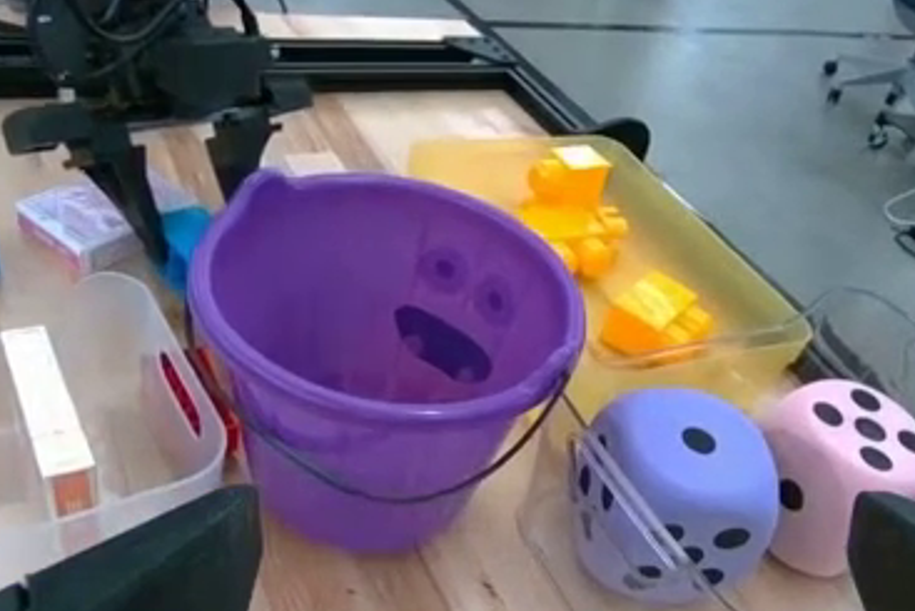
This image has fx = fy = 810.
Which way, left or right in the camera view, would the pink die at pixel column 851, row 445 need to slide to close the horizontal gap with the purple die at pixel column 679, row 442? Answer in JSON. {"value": "left"}
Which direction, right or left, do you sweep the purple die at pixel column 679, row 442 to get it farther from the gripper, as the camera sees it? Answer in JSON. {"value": "right"}
